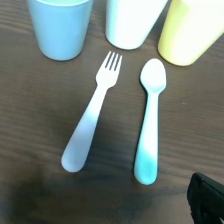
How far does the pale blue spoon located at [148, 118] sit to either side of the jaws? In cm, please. About 6.7 cm to the right.
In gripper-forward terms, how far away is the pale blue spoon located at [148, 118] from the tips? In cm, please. About 12.7 cm.
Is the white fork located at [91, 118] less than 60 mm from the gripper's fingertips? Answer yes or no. no
